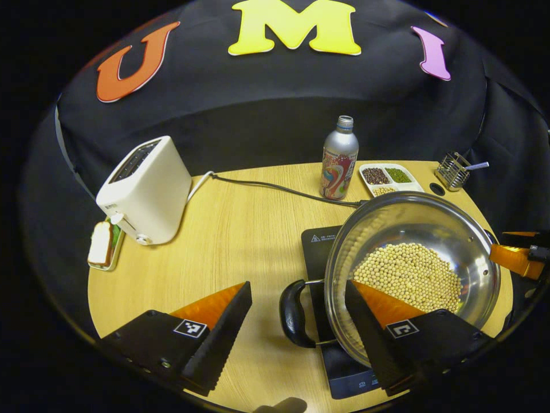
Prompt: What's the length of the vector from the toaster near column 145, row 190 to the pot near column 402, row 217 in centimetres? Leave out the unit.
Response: 39.1

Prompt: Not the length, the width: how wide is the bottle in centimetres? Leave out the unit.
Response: 5.6

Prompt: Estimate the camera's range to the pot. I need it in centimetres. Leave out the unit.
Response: 22.5

